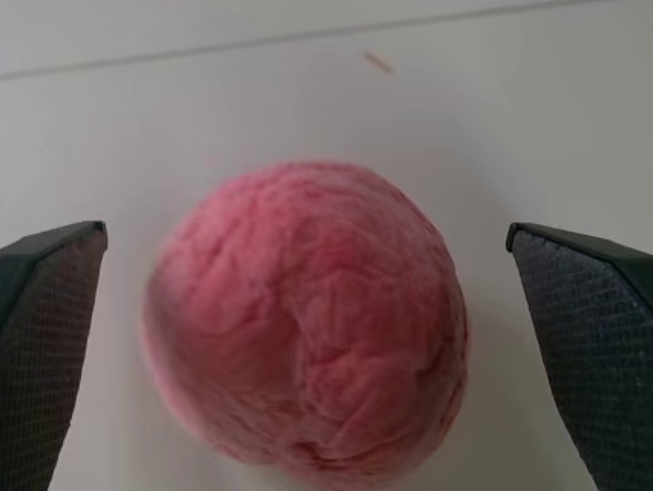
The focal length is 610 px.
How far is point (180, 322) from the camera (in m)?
0.093
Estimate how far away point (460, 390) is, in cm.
9.7
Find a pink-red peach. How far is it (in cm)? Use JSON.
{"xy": [307, 321], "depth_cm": 8.3}
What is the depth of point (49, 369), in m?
0.077
